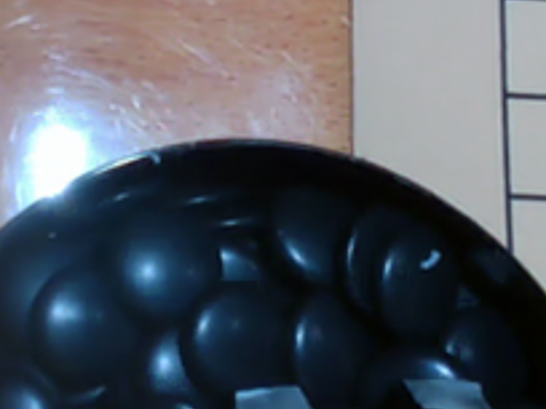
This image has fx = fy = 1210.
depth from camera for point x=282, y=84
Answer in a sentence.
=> Point x=282, y=84 has a depth from the camera of 10.4 inches.
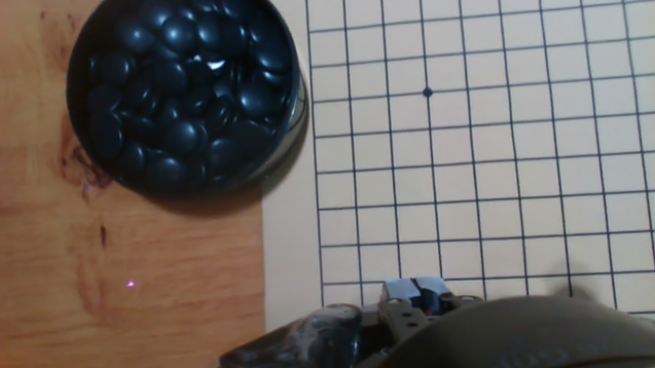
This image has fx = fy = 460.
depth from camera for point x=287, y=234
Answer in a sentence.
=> Point x=287, y=234 has a depth from the camera of 11.3 inches.
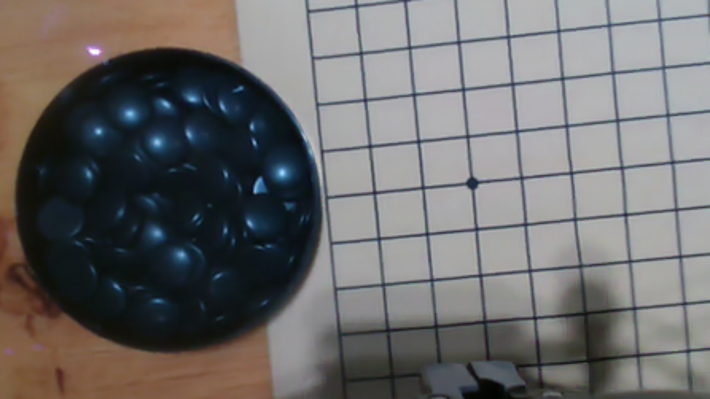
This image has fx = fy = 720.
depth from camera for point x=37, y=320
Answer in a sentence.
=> Point x=37, y=320 has a depth from the camera of 13.9 inches.
